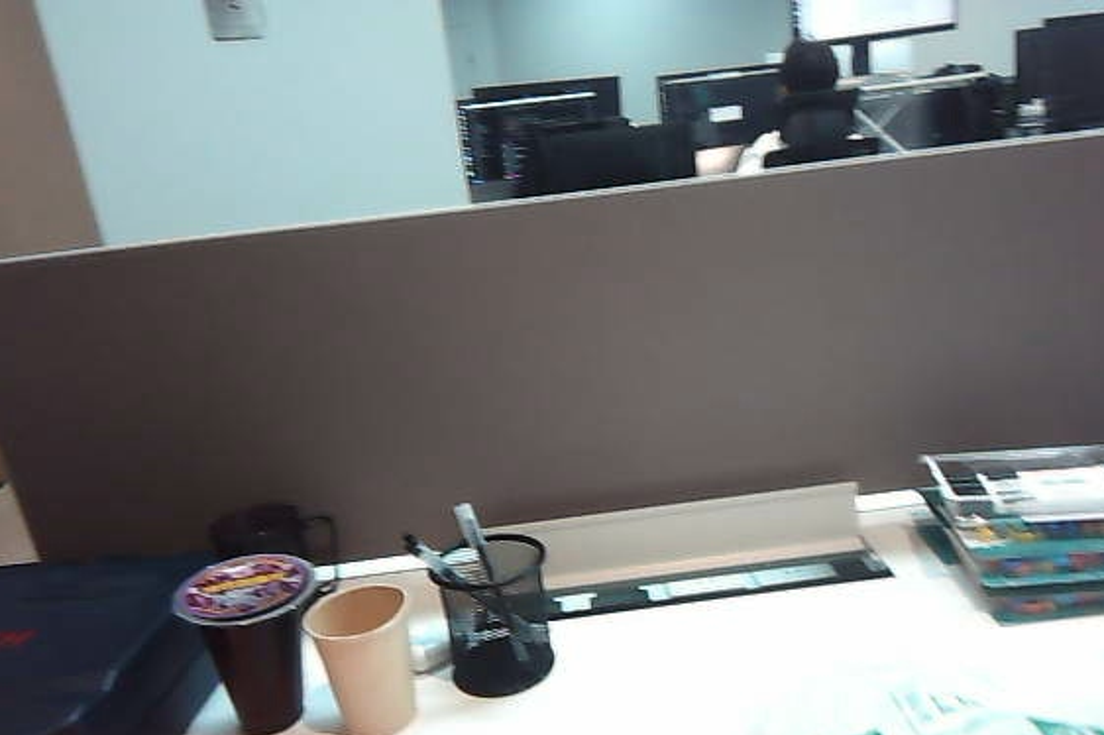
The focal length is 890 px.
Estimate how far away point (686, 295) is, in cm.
79.8
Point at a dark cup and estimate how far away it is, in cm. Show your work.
Position in the image: (248, 600)
Opposite edges: (226, 561), (302, 692)
Size in pixels = √((302 − 226)² + (692 − 561)²) = 151 px
Real size ≈ 11.2 cm
Depth = focal length × real size ÷ size in pixels = 890 × 11.2 ÷ 151 = 66.0 cm
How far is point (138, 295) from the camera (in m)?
0.766
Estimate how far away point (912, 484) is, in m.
0.886
